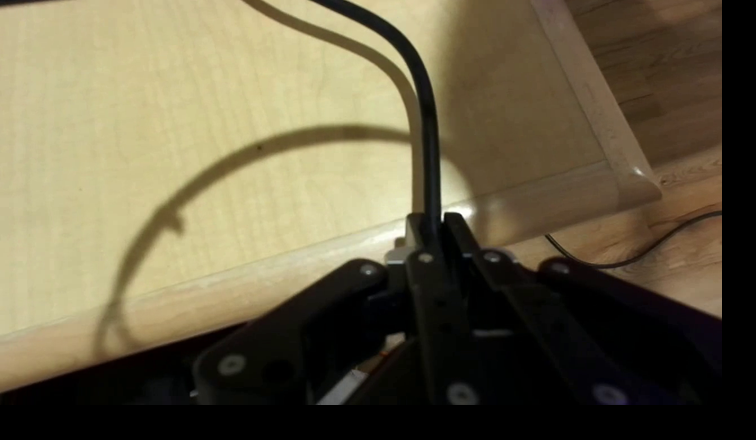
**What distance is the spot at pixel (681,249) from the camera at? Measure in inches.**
37.8 inches or so.

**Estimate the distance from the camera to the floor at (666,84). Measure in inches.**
Estimated at 42.8 inches.

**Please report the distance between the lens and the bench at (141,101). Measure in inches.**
Close to 9.5 inches.

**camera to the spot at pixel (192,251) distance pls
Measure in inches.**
I'd estimate 8.3 inches.

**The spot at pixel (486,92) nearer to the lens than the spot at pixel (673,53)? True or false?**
true

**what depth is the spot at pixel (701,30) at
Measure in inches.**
Roughly 43.8 inches.

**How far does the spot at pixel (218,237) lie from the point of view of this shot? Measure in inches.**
I'd estimate 8.4 inches.

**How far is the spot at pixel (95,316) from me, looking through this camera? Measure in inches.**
8.1 inches or so.

